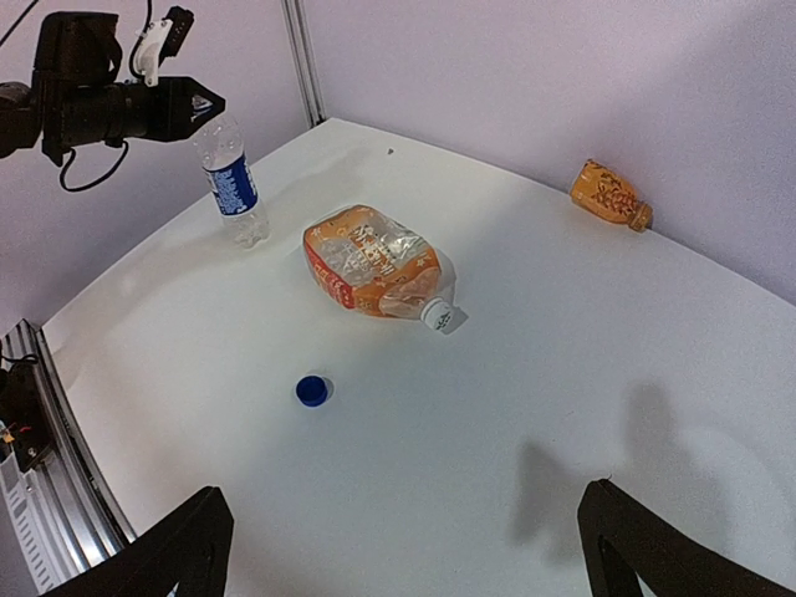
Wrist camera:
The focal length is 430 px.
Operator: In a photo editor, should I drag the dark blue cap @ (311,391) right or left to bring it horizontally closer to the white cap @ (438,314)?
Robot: Right.
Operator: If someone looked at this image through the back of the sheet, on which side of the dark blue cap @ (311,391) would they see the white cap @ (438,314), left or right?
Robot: Left.
